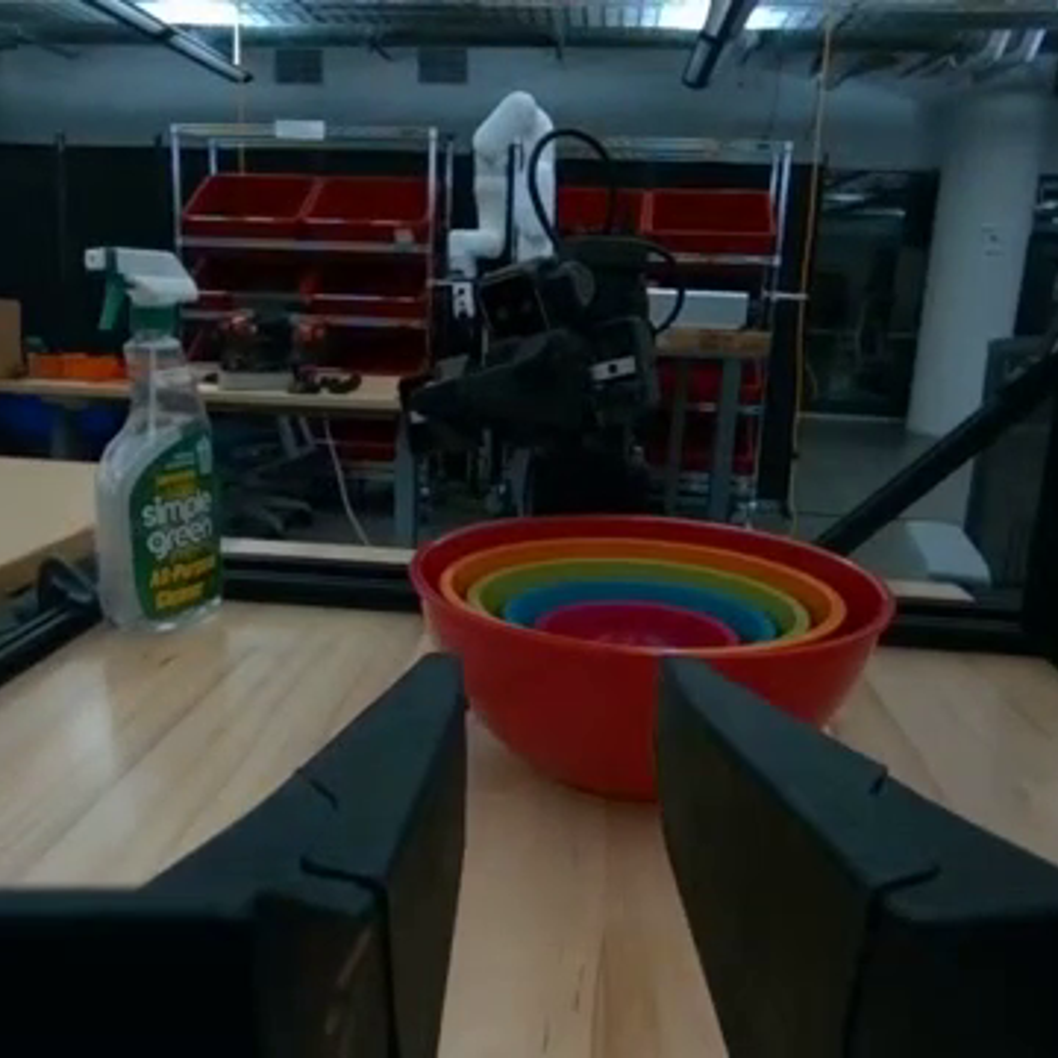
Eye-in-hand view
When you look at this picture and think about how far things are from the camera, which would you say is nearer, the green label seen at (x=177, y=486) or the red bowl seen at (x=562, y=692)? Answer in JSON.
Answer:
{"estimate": "red bowl"}
